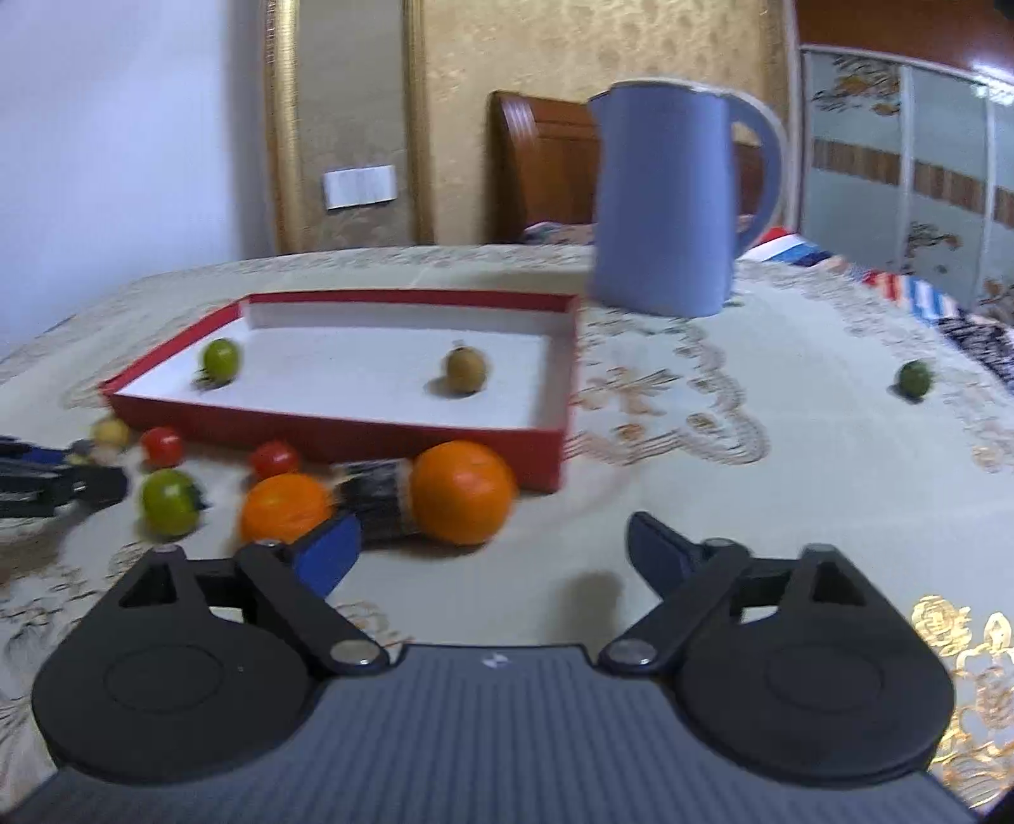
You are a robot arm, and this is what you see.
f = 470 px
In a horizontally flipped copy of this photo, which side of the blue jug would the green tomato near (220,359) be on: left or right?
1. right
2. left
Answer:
1
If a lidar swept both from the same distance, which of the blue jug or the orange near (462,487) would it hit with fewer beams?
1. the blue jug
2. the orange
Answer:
2
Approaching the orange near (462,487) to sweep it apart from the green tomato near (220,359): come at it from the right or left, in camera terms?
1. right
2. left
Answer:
2
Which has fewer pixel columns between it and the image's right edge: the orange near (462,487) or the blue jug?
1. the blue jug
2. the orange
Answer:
1
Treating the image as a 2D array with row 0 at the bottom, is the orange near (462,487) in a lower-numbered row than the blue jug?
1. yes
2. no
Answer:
1
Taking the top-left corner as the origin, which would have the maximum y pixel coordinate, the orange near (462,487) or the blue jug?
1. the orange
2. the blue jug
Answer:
1
